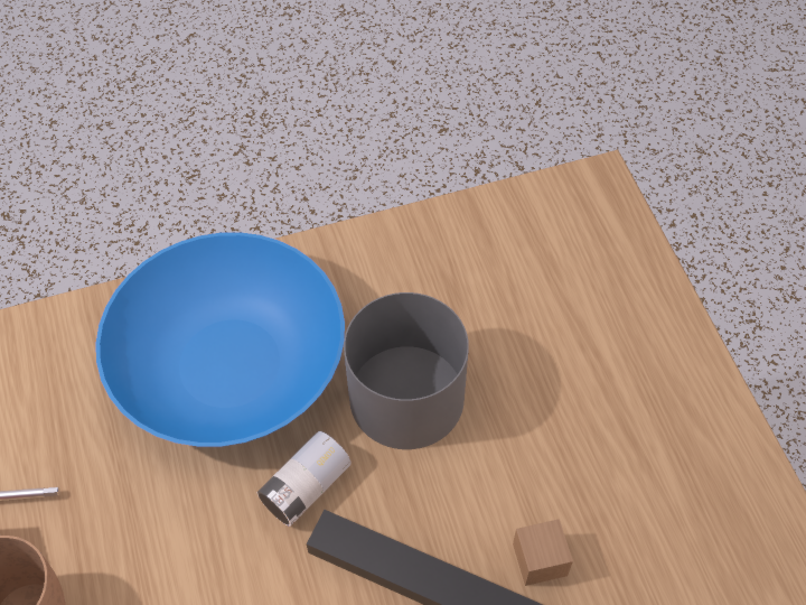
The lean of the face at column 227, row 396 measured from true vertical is 90°.
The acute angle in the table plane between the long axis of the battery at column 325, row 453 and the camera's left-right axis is 48°.
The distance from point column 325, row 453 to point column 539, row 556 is 161 millimeters.
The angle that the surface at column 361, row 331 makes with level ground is 90°.
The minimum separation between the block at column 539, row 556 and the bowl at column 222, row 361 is 163 millimeters.
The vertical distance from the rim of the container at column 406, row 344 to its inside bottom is 75 millimeters.
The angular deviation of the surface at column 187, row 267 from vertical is 34°.
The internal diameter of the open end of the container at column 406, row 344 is 84 millimeters.
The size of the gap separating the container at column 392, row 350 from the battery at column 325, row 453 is 27 millimeters.
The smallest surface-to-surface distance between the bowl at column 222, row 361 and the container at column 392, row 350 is 5 millimeters.
